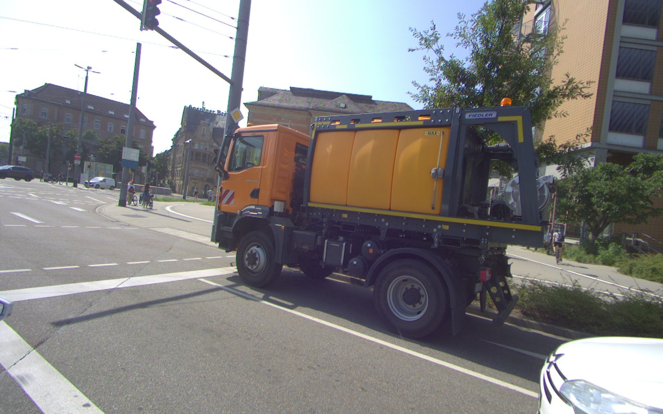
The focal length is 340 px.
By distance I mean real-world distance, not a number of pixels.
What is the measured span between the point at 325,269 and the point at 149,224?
10756mm

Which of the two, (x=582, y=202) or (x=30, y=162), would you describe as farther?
(x=30, y=162)

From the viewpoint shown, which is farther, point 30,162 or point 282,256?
point 30,162

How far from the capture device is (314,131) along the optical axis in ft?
18.9

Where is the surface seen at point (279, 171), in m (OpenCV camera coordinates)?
(-1.00, -0.80, 6.44)

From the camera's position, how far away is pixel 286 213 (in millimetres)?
6713

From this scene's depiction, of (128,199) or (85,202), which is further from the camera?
(128,199)

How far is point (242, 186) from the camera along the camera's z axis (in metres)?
6.69

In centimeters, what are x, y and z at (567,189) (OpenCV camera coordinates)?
(1576, -171, 2287)

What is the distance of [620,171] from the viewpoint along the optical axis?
72.2ft

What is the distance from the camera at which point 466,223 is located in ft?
14.1

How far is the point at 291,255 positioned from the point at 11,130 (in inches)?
3592

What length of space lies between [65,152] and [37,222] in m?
80.4

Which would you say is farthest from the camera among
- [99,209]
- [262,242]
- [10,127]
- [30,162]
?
[30,162]

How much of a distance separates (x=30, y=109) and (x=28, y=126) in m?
8.01

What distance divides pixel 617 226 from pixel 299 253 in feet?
93.9

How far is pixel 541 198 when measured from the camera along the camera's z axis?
424 cm

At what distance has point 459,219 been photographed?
14.3ft

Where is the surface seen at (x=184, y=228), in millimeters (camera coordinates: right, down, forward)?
(-6446, 513, 14777)

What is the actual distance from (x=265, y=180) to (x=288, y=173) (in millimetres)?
507

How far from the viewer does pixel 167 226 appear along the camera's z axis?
49.5 ft

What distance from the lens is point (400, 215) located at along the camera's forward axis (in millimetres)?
4800

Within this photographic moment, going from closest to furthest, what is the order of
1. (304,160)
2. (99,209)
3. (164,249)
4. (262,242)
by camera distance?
1. (304,160)
2. (262,242)
3. (164,249)
4. (99,209)
